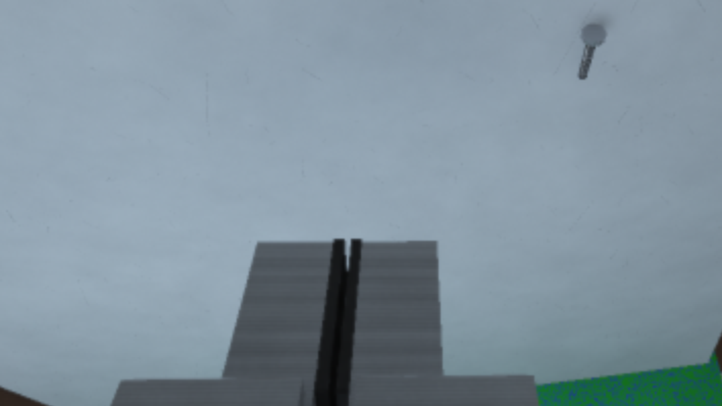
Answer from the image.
the bolt at (590, 39) observed depth	33.4 cm
farther target (the spot at pixel (245, 109), the spot at pixel (182, 329))	the spot at pixel (182, 329)
nearest pick (the spot at pixel (680, 264), the spot at pixel (62, 184))	the spot at pixel (62, 184)
nearest to cam (the spot at pixel (184, 339)|the spot at pixel (331, 131))	the spot at pixel (331, 131)
